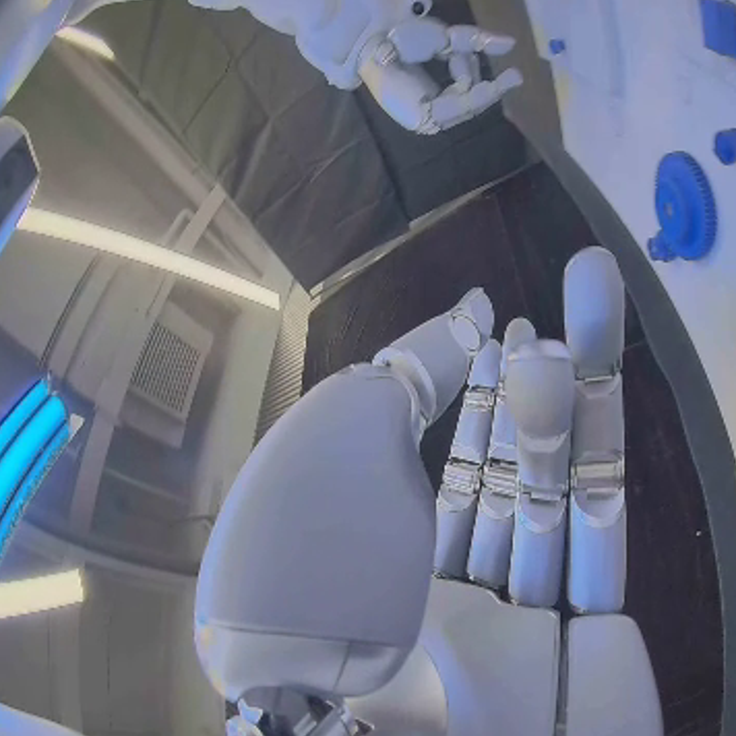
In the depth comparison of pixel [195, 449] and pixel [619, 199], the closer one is pixel [619, 199].
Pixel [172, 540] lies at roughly 1470mm from the camera.
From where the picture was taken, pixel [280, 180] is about 1112mm away.
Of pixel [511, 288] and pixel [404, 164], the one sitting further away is pixel [404, 164].
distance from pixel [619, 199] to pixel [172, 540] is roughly 2234mm
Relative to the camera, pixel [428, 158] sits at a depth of 1015mm.
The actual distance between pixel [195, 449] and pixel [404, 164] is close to 1805mm.
